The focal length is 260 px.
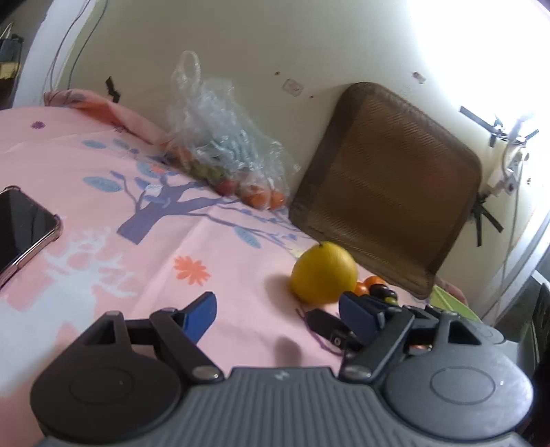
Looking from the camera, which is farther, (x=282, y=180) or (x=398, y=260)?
(x=398, y=260)

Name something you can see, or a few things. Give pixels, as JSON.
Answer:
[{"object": "phone", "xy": [24, 226]}]

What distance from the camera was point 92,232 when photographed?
15.9 cm

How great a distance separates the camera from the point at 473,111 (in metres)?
0.405

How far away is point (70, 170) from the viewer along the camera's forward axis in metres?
0.196

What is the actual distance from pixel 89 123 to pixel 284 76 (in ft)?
1.190

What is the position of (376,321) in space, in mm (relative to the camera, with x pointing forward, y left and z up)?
(103, -42, -38)

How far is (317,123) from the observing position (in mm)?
441

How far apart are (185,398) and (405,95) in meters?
0.549

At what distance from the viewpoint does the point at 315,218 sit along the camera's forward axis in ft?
1.622

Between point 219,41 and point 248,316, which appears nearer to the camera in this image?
point 248,316

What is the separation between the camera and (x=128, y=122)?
1.274ft

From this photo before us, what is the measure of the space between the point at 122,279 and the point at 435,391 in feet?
0.573

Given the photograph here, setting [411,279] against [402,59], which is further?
[411,279]

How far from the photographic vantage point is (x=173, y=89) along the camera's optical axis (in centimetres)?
36.8

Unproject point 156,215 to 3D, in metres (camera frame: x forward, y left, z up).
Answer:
(0.228, 0.122, 0.020)

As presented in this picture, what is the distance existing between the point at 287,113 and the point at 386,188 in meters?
0.240

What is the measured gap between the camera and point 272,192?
1.431 feet
